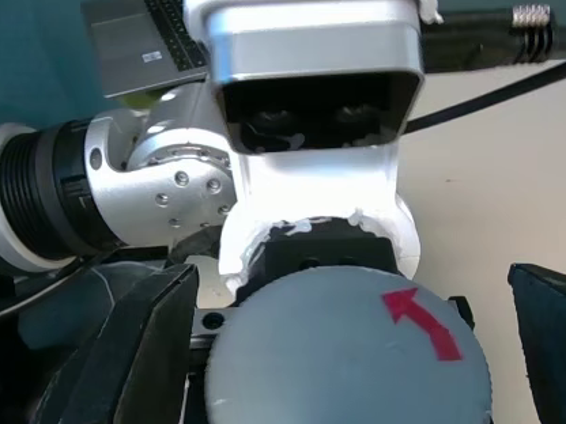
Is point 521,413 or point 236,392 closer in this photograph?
point 236,392

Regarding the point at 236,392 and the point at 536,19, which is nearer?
the point at 236,392

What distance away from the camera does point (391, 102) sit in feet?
0.38

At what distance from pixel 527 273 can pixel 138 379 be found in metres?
0.08

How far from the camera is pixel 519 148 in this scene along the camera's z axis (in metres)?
0.48

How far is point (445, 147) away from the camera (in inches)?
19.43

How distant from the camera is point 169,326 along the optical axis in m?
0.10

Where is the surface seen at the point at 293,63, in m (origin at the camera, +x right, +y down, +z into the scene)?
(0.002, -0.028, 0.104)

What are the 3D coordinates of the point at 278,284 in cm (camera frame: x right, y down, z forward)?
(-0.1, 1.5, 10.7)

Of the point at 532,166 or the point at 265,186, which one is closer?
the point at 265,186

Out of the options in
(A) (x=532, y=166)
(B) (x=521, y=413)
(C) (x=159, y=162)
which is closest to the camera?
(C) (x=159, y=162)

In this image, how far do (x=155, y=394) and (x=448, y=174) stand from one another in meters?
0.41

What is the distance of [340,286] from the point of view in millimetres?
106

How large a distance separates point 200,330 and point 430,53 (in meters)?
0.09

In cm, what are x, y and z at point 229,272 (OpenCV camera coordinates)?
(-1.6, 1.9, 16.6)

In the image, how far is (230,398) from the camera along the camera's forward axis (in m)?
0.09

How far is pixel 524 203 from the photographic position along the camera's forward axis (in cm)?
42.6

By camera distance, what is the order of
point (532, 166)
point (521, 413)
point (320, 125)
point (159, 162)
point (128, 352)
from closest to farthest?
point (128, 352)
point (320, 125)
point (159, 162)
point (521, 413)
point (532, 166)

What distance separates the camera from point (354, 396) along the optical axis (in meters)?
0.09

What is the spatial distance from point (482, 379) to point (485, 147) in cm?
43.6

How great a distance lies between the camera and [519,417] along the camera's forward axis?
0.29 m

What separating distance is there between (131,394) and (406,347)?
0.05 m

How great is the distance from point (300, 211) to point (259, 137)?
0.122ft
